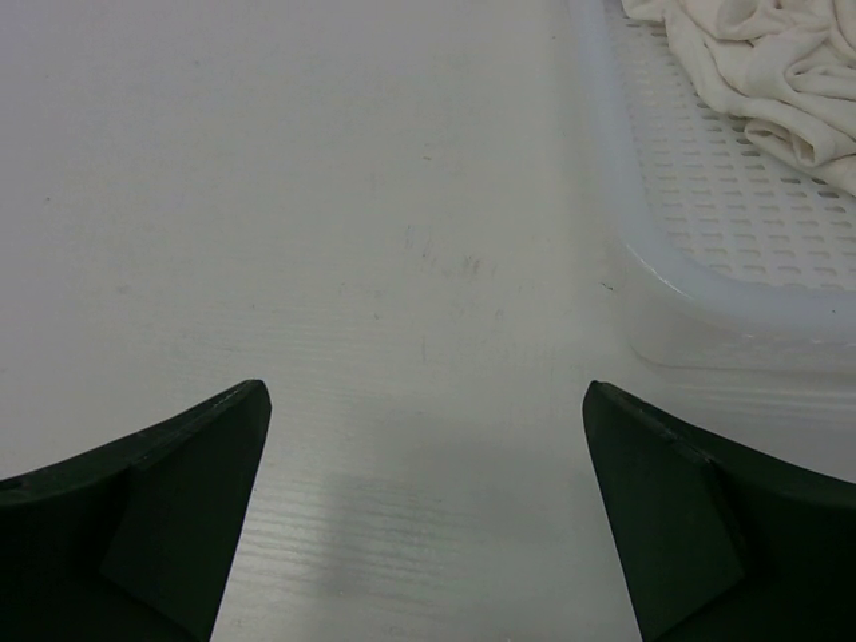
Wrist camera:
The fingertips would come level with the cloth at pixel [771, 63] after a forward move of 20.2 centimetres.
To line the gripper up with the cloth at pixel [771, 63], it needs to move 18.3 centimetres to the right.
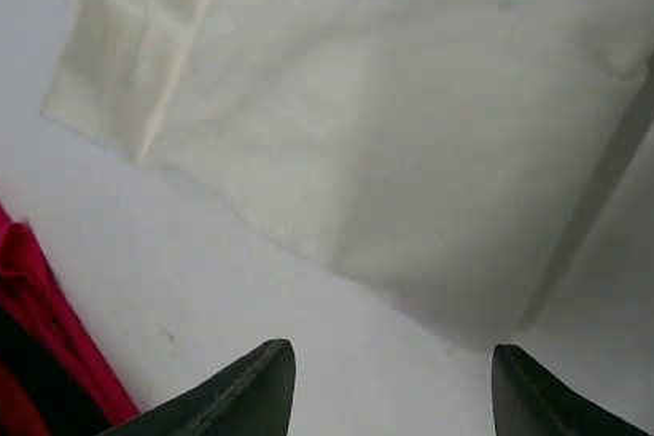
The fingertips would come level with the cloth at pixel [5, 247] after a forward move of 16.0 centimetres.
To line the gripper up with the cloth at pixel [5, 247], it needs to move 23.5 centimetres to the left.
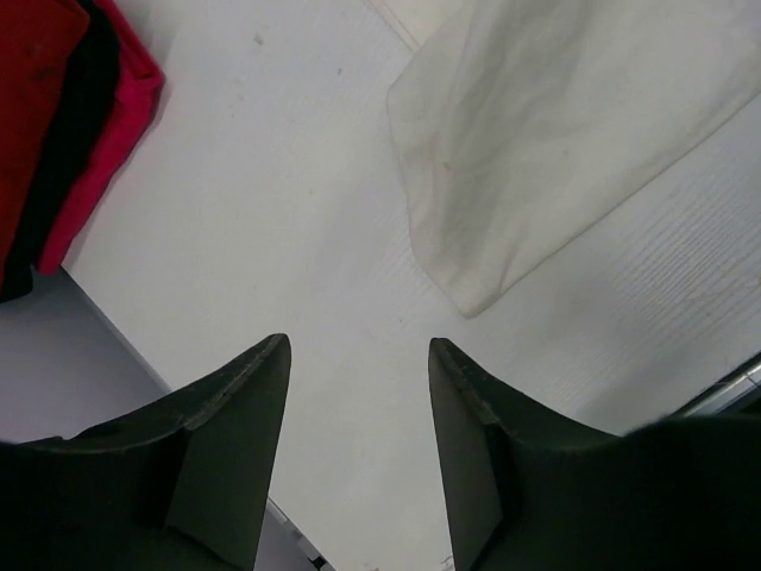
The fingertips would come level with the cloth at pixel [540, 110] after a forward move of 14.2 centimetres.
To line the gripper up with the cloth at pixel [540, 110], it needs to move 8.9 centimetres to the right.
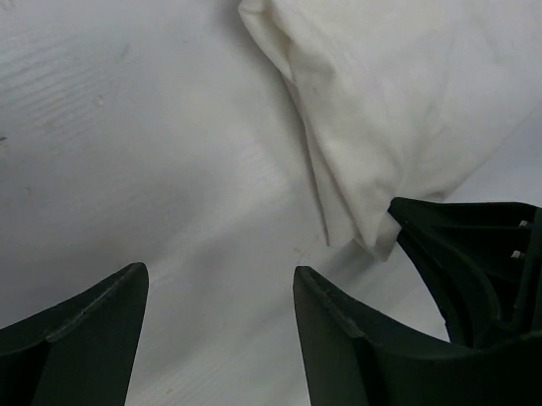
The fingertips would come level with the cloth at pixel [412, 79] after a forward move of 12.3 centimetres.
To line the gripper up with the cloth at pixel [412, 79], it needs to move 10.6 centimetres to the right.
